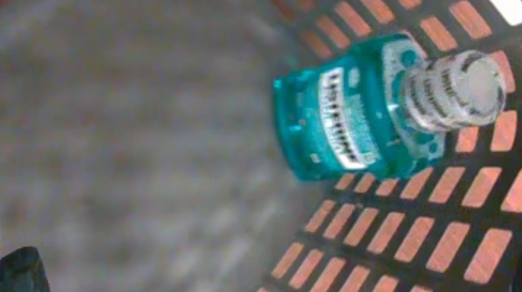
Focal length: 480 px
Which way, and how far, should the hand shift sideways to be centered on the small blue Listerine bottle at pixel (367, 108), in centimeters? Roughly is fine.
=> right by 4
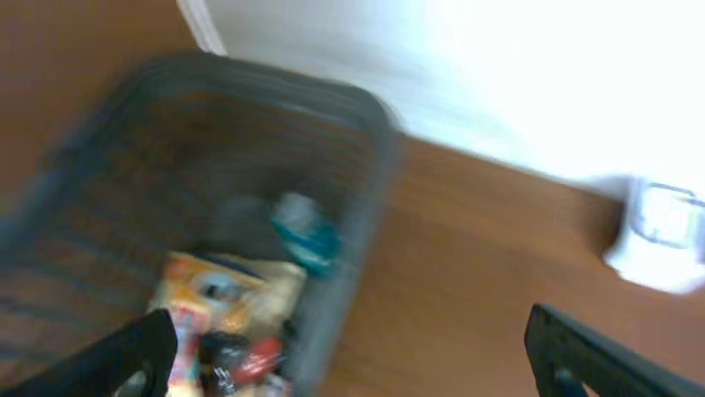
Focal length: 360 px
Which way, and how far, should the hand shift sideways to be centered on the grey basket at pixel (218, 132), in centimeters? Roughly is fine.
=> left by 17
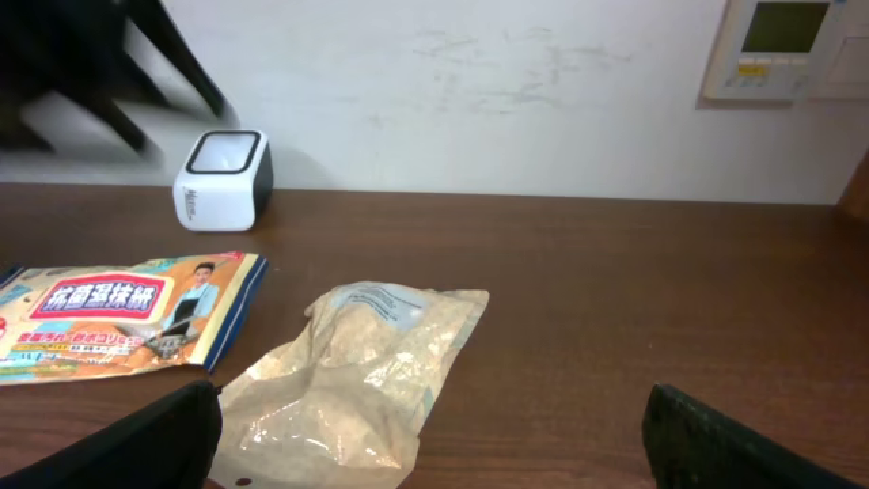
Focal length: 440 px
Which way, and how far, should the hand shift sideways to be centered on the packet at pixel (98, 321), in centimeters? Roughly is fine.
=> left by 25
